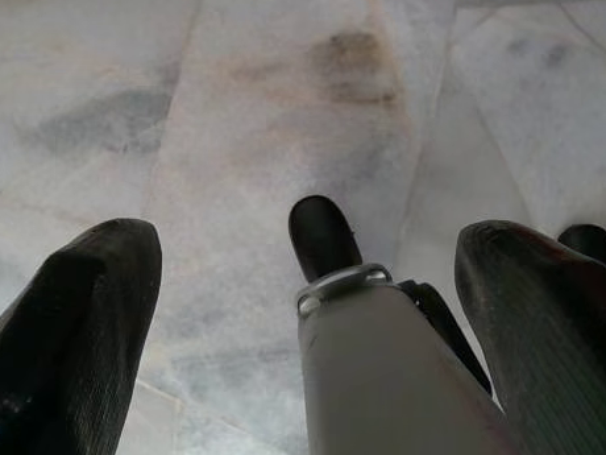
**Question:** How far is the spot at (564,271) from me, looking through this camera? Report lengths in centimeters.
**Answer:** About 7.5cm.

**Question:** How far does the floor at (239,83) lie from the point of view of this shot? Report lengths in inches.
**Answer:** About 25.7in.

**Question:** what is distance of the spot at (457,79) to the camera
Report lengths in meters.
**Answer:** About 0.658m.

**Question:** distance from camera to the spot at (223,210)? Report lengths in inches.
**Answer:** About 25.5in.

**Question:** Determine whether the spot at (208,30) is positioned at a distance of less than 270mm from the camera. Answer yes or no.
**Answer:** No.

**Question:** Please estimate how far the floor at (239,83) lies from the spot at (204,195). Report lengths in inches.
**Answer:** About 5.8in.

